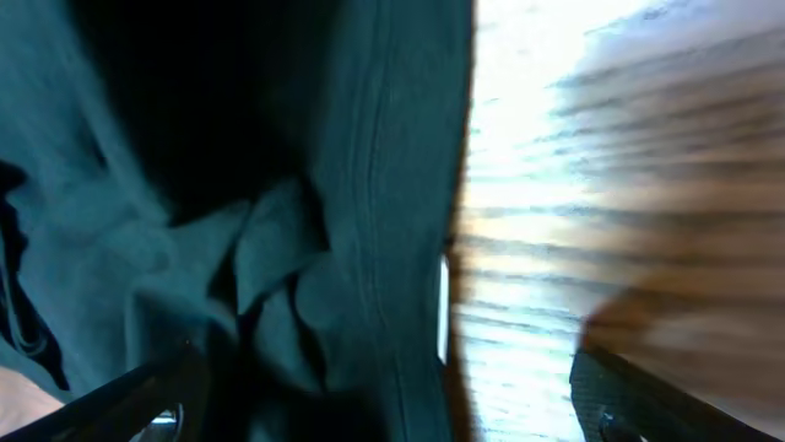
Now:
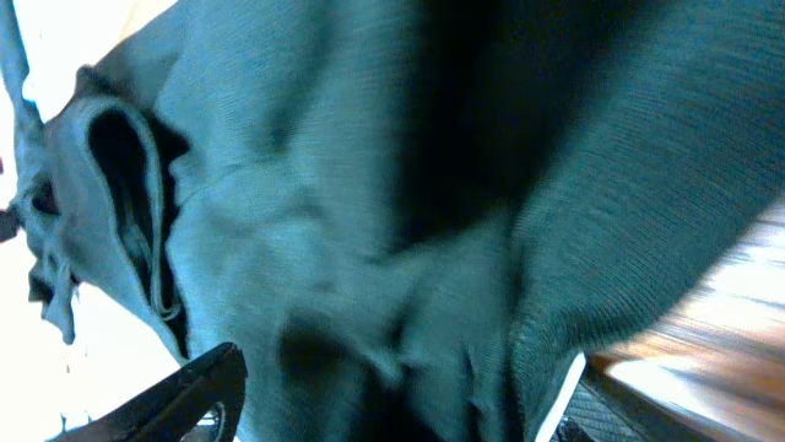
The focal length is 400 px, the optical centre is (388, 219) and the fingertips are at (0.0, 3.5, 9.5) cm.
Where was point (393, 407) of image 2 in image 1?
[240, 354]
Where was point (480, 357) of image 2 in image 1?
[307, 289]
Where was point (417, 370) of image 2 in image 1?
[251, 315]
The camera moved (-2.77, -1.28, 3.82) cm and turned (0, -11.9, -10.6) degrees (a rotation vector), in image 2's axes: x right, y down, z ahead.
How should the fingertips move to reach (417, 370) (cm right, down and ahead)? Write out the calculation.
In image 1: (251, 315)
Lens distortion: small
Without the rotation = (251, 315) rotated by (0, 11.9, 10.6) degrees = (324, 292)
Parallax in x = 324 - 417 = -93 px
Pixels from centre = 324 - 388 = -64 px
Depth = (focal length · move right - pixels from centre · move ahead) / parallax = (400 · (-2.77) - (-64) · 3.82) / (-93) = (-1108 - (-244.48)) / (-93) = -863.52 / (-93) = 9.3 cm
Right of the camera = (x - centre x) · depth / focal length = (417 - 388) · 9.3 / 400 = 0.7 cm
Down from the camera = (y - centre y) · depth / focal length = (370 - 219) · 9.3 / 400 = 3.5 cm
Offset = (right, down, depth) - fingertips = (0.7, 3.5, 9.3) - (0.0, 3.5, 9.5) = (0.7, 0.0, -0.2) cm
Between the fingers? yes
